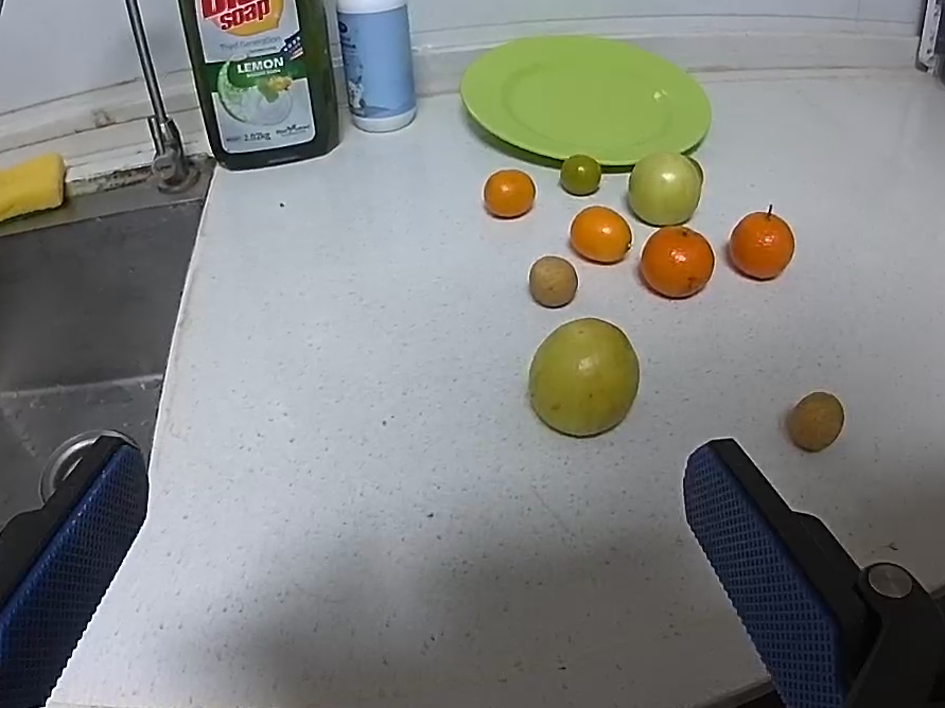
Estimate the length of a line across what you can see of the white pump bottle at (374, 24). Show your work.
Actual size ≈ 5.8 cm
Edges: (339, 29), (408, 20)
Apparent size = √((408 − 339)² + (29 − 20)²) = 70 px
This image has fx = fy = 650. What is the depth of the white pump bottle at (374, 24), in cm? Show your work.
Distance from the camera = focal length × actual size / apparent size = 650 × 5.8 / 70 = 53.9 cm
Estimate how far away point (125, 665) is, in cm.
19.7
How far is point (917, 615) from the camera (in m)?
0.054
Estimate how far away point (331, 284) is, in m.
0.390
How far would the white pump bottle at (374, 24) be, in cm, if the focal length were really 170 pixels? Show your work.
Distance from the camera = focal length × actual size / apparent size = 170 × 5.8 / 70 = 14.1 cm
